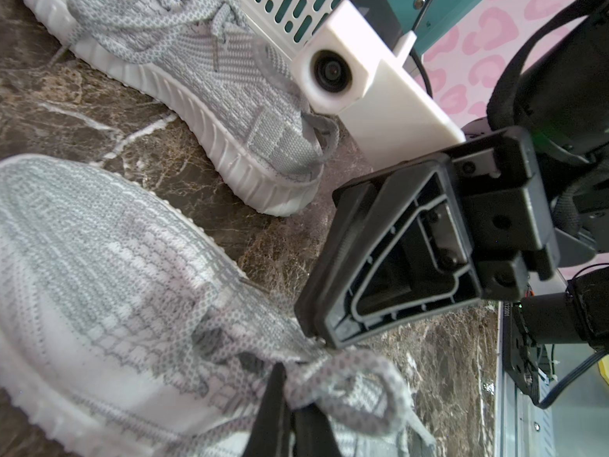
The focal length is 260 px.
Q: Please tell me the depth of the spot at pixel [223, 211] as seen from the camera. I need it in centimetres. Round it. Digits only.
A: 18
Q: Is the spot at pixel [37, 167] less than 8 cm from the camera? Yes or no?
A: no
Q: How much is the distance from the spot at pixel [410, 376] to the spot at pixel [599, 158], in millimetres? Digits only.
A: 197
